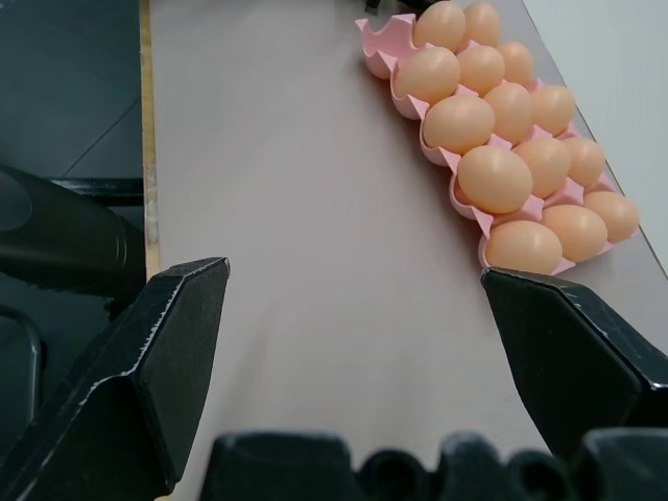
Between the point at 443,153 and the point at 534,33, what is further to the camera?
the point at 534,33

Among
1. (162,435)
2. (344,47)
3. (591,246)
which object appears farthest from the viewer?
(344,47)

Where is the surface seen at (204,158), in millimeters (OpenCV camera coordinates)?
(-78, -57, 257)

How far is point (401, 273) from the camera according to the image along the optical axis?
10.05 inches

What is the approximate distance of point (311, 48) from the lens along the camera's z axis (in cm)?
32.3

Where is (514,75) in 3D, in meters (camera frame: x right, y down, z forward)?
(0.142, -0.134, 0.316)

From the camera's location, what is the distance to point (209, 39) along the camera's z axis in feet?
0.988

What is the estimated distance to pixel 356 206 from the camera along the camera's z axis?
269mm

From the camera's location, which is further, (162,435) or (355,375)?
(355,375)

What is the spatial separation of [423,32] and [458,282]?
7.69 inches

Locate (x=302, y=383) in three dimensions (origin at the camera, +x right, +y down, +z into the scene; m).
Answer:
(-0.014, 0.068, 0.210)

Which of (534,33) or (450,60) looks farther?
(534,33)

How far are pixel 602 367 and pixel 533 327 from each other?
0.060 ft

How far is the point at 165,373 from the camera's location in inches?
2.50

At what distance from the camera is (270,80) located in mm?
298

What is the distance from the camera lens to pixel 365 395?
215 mm

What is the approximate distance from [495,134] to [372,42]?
12.1 cm

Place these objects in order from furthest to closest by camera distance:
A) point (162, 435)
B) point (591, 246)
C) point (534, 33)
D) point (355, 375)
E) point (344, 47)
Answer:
point (534, 33) > point (344, 47) > point (591, 246) > point (355, 375) > point (162, 435)

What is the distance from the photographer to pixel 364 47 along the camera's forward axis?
31.4 cm

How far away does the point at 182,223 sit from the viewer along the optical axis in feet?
0.768

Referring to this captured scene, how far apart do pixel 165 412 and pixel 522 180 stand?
0.244 m

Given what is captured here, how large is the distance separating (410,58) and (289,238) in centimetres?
15.7

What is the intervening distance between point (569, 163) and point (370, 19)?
8.14 inches
